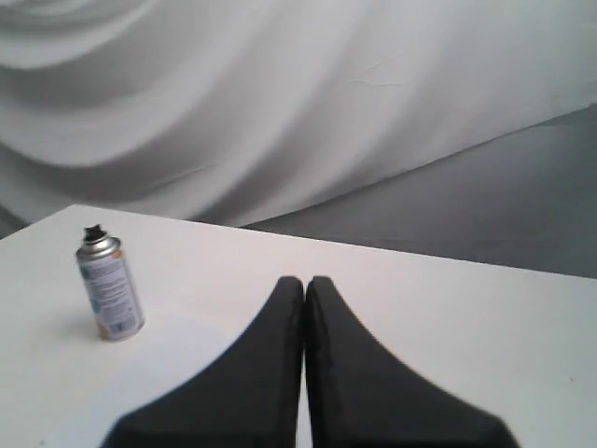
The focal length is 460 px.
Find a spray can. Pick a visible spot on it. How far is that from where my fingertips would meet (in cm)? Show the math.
Where the fingertips would meet: at (303, 334), depth ≈ 12.0 cm
Spray can: at (100, 254), depth ≈ 62.3 cm
Forward = object depth − fingertip depth = 62.3 − 12.0 = 50.3 cm
Right of the fingertips ≈ -26.7 cm
Down from the fingertips ≈ 3.3 cm
Distance = √(forward² + right² + down²) = √(50.3² + (-26.7)² + 3.3²) = 57.0 cm
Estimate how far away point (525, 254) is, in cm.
95.1
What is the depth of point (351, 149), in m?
0.99
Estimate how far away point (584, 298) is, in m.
0.60
